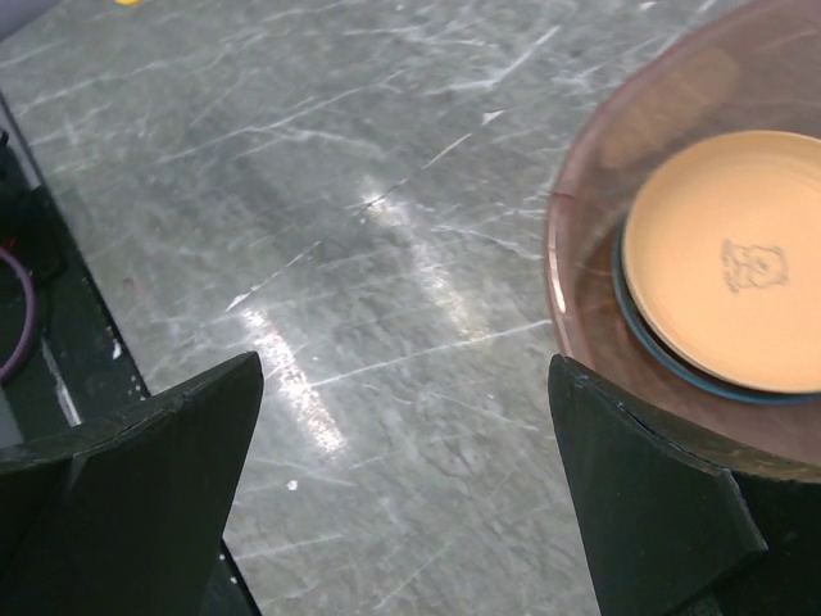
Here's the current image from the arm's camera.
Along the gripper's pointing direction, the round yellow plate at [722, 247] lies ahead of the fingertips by 20 centimeters.
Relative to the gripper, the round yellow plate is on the right.
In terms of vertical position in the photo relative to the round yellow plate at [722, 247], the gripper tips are further down.
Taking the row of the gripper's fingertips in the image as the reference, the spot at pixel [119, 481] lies below it.
